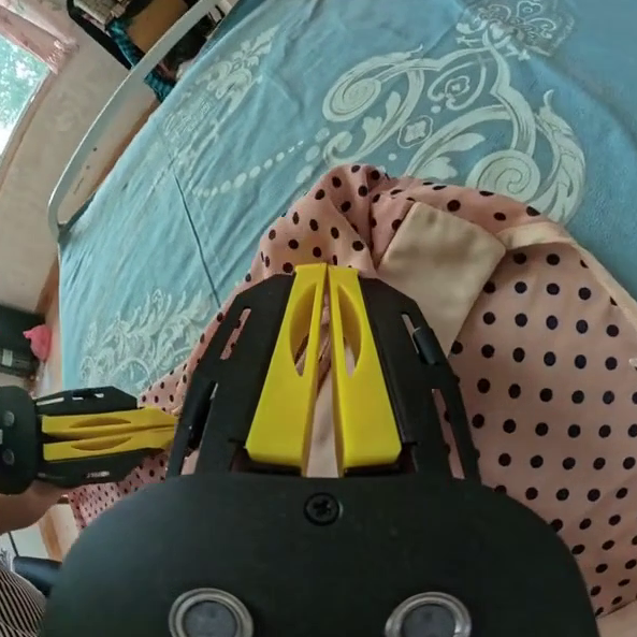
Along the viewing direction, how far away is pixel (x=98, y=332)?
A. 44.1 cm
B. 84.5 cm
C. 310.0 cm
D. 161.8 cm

A. 44.1 cm

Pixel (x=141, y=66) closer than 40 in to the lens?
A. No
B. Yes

B. Yes

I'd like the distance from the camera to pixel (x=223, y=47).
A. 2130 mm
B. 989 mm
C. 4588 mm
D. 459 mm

D. 459 mm

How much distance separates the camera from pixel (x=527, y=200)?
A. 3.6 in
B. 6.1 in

B. 6.1 in

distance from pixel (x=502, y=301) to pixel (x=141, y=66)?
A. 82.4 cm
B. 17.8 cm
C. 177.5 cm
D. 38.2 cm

A. 82.4 cm

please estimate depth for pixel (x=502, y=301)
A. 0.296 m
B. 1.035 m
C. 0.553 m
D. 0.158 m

D. 0.158 m

